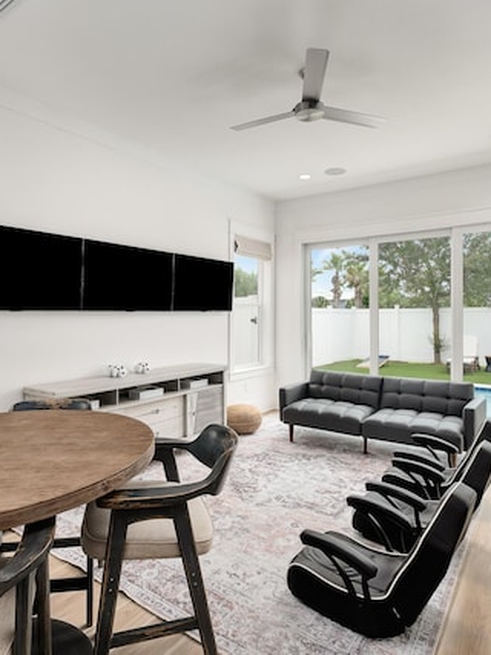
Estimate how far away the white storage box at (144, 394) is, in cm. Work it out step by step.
Edges: (128, 395), (164, 391)
Actual size ≈ 31.2 cm
Size in the image = √((164 − 128)² + (395 − 391)²) = 36 px
Focal length ≈ 450 px
Distance = focal length × actual size ÷ size in the image = 450 × 31.2 ÷ 36 = 390.0 cm
